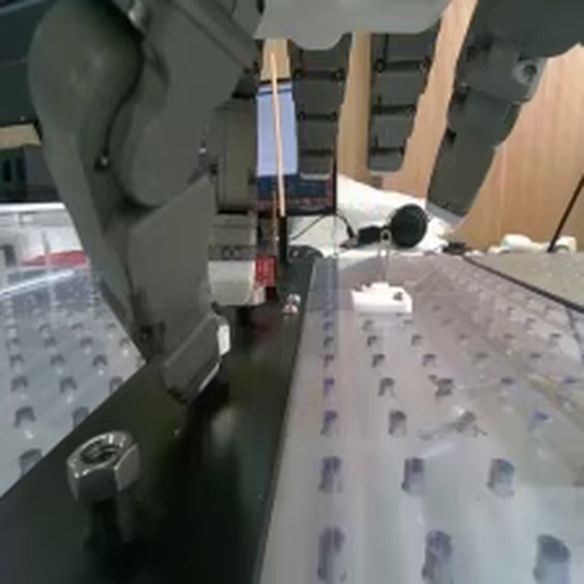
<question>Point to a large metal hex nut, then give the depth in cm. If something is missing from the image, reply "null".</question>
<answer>(102, 467), 7.2 centimeters</answer>
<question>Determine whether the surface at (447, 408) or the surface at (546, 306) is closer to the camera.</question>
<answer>The surface at (447, 408).</answer>
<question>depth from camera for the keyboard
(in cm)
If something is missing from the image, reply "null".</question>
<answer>null</answer>
